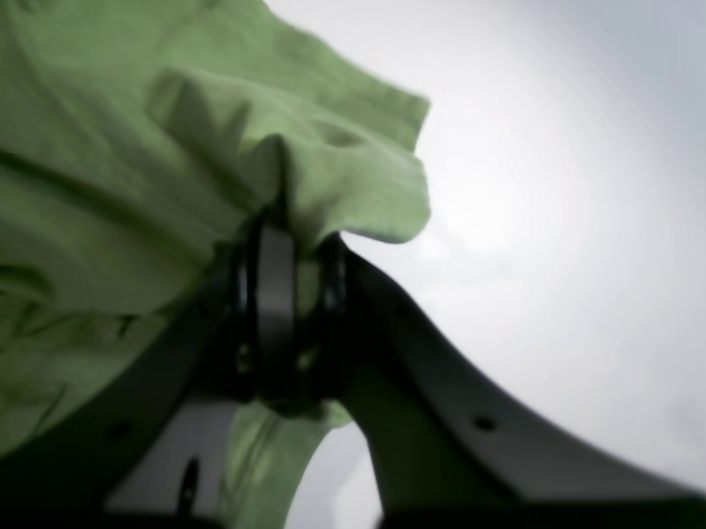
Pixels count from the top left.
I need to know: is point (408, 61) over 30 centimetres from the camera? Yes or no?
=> No
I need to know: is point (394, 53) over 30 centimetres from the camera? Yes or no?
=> No
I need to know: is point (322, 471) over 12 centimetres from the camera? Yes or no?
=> Yes
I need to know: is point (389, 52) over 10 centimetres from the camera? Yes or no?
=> Yes
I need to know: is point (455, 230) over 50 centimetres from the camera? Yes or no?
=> No
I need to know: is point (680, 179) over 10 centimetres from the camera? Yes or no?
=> Yes
